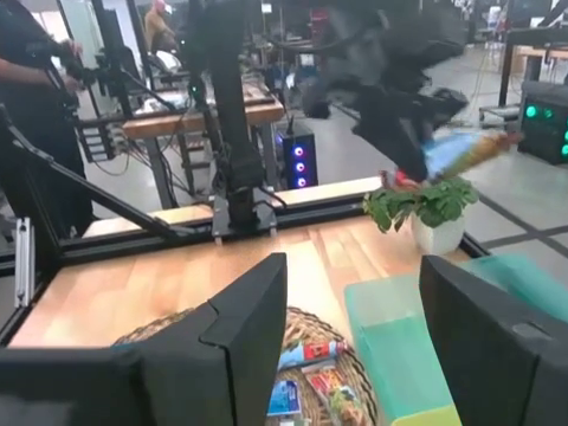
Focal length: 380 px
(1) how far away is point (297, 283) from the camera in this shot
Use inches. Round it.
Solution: 24 inches
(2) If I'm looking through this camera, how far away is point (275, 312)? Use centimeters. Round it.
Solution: 9 centimeters
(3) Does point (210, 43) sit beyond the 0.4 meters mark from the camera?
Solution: yep
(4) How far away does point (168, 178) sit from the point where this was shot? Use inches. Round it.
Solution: 86 inches
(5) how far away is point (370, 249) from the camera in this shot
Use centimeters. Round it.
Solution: 67 centimeters
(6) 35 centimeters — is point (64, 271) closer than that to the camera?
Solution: nope
